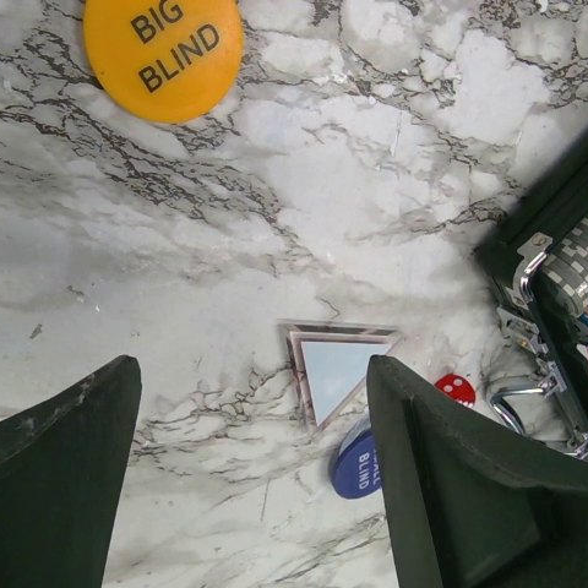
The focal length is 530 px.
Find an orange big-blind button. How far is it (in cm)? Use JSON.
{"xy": [163, 43], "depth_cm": 15.8}
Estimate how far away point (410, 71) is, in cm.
20.7
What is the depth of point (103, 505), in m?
0.115
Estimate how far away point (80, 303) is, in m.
0.187
